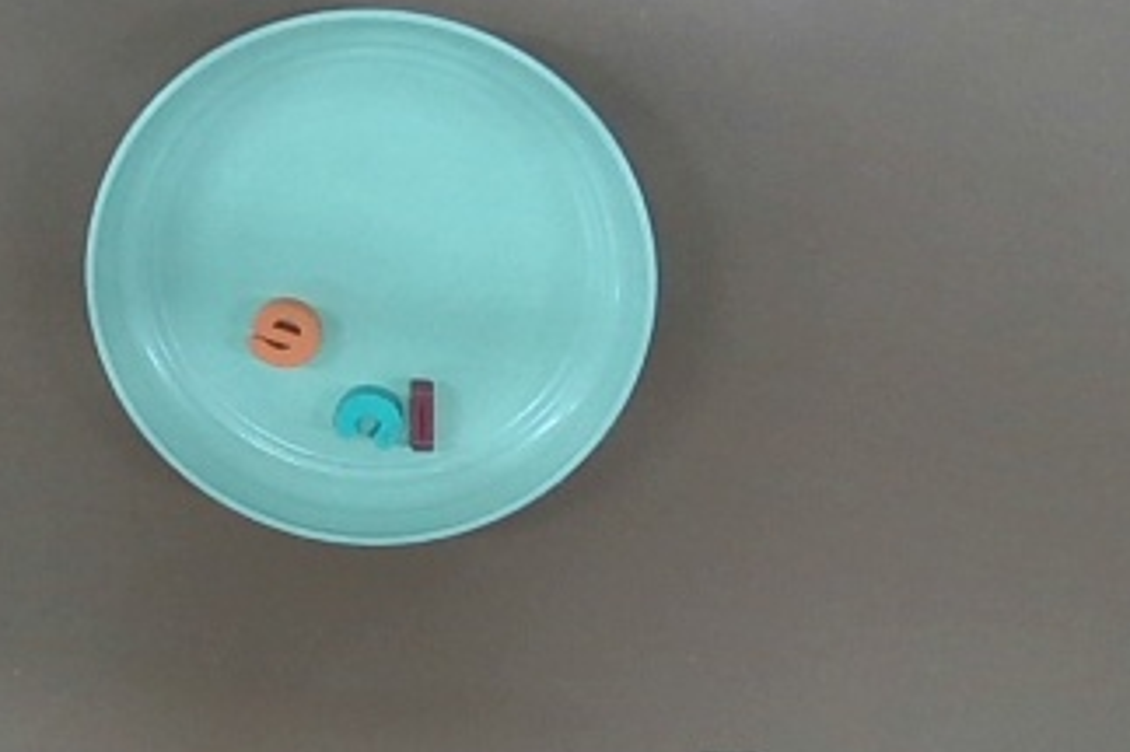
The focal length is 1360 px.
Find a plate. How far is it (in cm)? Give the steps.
Pixel: (383, 169)
Endpoints: (89, 278), (655, 278)
Span in pixels = 655 - 89 = 566 px
Actual span ≈ 19.7 cm
Distance = focal length · actual span / span in pixels = 1360 · 19.7 / 566 = 47.3 cm
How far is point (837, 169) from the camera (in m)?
0.478
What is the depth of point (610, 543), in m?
0.529
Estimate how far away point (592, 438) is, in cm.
48.5
